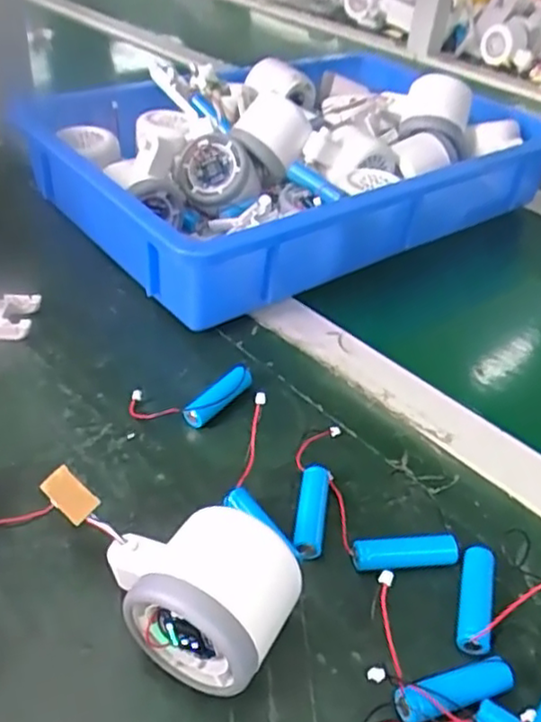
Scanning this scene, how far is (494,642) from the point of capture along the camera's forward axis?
0.298m

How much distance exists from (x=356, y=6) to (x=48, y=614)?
110.1cm

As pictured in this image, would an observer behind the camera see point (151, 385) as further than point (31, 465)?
Yes

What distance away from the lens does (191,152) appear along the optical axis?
517mm

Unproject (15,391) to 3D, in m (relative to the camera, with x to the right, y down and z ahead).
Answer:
(-0.155, 0.019, 0.396)

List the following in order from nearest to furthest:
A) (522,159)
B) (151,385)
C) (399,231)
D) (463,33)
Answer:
1. (151,385)
2. (399,231)
3. (522,159)
4. (463,33)

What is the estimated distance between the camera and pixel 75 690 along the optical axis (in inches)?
10.51

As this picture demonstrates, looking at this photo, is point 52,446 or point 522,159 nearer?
point 52,446

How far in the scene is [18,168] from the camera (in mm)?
590

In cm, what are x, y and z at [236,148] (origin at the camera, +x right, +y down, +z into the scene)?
(-2.6, -16.6, 51.8)

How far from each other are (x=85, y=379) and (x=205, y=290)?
0.093 meters

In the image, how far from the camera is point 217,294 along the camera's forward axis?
1.381ft

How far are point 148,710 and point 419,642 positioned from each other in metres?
0.125

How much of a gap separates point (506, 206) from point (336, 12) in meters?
0.813

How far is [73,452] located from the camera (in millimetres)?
362

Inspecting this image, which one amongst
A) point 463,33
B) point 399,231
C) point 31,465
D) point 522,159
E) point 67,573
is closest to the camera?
point 67,573

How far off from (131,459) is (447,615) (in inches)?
7.21

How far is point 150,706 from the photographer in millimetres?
264

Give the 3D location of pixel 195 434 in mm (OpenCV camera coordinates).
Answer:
(-44, 43, 384)

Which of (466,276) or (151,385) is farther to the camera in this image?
(466,276)

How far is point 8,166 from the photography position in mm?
600

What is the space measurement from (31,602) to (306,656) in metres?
0.127

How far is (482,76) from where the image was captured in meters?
0.989
